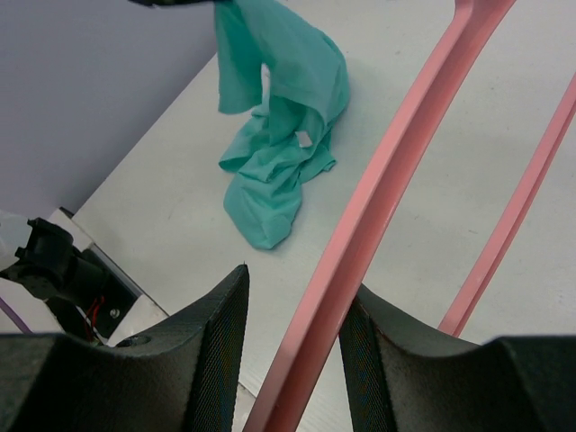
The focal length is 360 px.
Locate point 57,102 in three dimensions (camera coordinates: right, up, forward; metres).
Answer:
(-0.472, 0.237, 0.693)

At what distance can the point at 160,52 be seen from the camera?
0.80 meters

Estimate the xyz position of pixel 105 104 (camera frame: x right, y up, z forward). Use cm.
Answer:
(-41.0, 25.3, 75.9)

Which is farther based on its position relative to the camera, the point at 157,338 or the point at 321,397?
the point at 321,397

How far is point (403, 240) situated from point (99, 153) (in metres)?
0.70

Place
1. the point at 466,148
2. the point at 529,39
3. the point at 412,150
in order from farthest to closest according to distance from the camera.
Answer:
1. the point at 529,39
2. the point at 466,148
3. the point at 412,150

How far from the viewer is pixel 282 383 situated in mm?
96

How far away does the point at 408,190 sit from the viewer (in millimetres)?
440

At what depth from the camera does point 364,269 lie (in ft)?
0.35

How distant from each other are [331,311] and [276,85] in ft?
1.18

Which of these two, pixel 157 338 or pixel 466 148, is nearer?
pixel 157 338

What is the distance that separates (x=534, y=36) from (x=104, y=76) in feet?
2.54

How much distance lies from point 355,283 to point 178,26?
897mm

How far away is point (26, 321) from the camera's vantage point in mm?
611

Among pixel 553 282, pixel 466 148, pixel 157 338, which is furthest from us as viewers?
pixel 466 148

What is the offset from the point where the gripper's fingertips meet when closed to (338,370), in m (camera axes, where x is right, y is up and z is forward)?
(0.046, -0.135, 0.213)

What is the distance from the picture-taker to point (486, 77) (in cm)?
47.9

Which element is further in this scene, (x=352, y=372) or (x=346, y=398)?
(x=346, y=398)

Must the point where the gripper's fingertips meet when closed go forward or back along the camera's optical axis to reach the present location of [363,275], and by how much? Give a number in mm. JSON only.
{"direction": "back", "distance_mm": 41}

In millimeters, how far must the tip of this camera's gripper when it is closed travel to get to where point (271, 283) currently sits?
311

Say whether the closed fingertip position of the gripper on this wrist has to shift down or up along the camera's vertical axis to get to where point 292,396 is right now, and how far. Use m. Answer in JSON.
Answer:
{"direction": "down", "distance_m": 0.032}

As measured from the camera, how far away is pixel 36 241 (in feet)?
1.55

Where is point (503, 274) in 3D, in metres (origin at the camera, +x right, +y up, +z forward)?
(0.206, -0.052, 0.347)

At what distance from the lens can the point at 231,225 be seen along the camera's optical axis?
535 millimetres

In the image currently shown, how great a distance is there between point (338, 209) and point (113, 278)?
1.247 feet

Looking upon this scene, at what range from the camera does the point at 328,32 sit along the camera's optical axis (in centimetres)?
69.5
